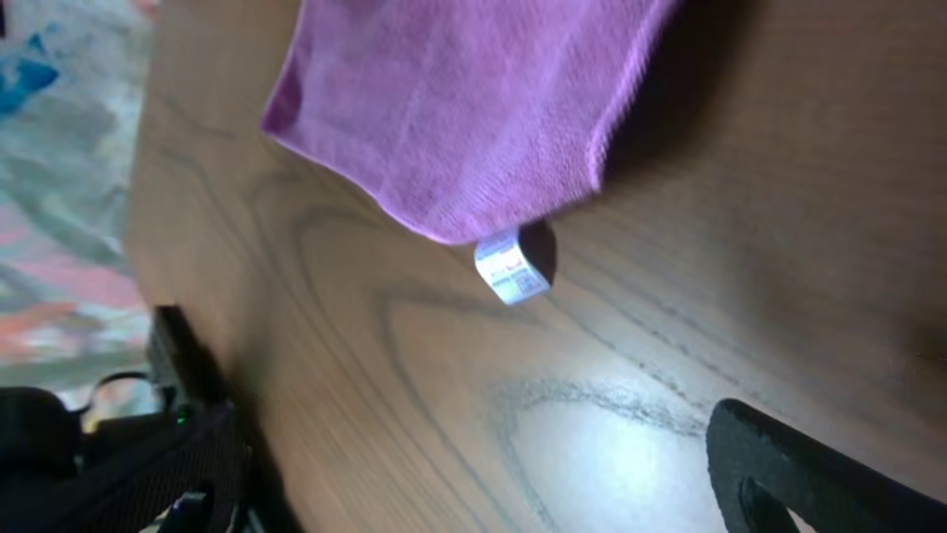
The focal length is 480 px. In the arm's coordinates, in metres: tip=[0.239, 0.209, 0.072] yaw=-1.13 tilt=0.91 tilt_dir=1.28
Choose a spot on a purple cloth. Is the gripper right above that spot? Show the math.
Purple cloth: pixel (452, 98)
Spot straight below the gripper: (645, 398)
Offset right in the image ≈ -0.083 m
Offset up in the image ≈ 0.126 m
Image right, in the arm's axes = (cos(yaw), sin(yaw)) = (cos(-1.13), sin(-1.13)) = (0.427, -0.904)
Image up, in the arm's axes = (-sin(yaw), cos(yaw)) = (0.904, 0.427)
Move = offset right × image right + offset up × image up = -0.083 × (0.427, -0.904) + 0.126 × (0.904, 0.427) = (0.078, 0.129) m
Goal = tip + move = (0.239, 0.209) + (0.078, 0.129) = (0.317, 0.338) m
Distance to move = √(0.078² + 0.129²) = 0.151 m
Lined up (within 0.02 m)? 0.151 ≥ 0.02, so no
